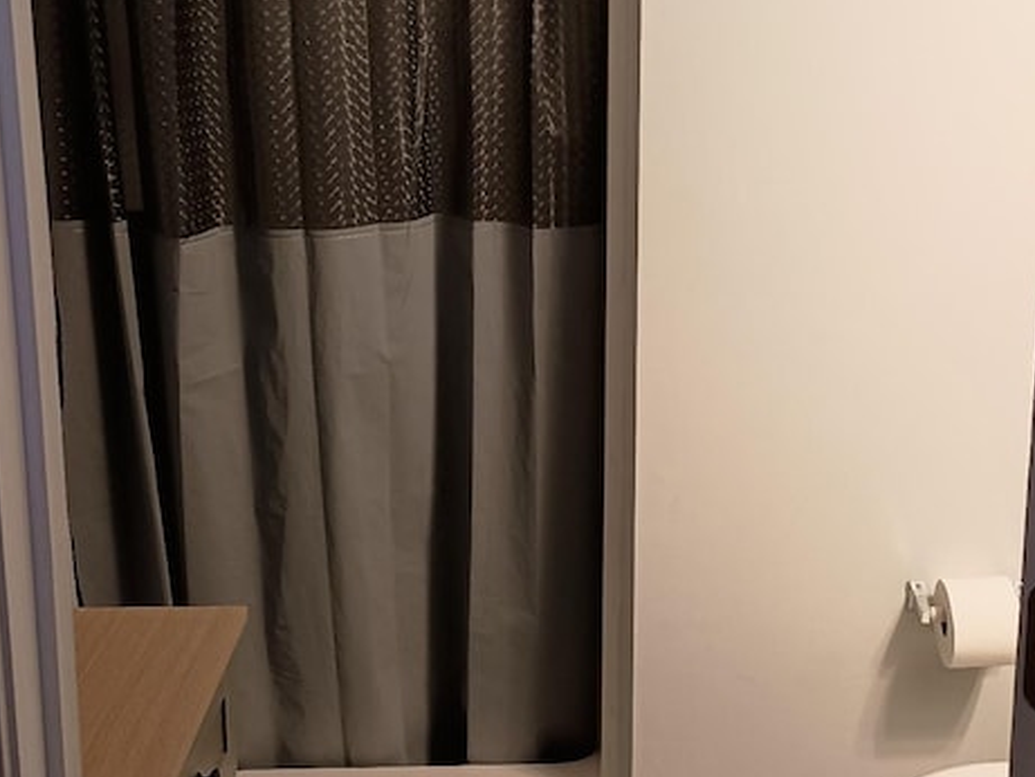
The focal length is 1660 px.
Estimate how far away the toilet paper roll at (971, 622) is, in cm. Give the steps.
Endpoints: (976, 576), (976, 670)
Real span ≈ 14.2 cm
Span in the image = 670 - 576 = 94 px
Distance from the camera = focal length · real span / span in the image = 1660 · 14.2 / 94 = 250.8 cm
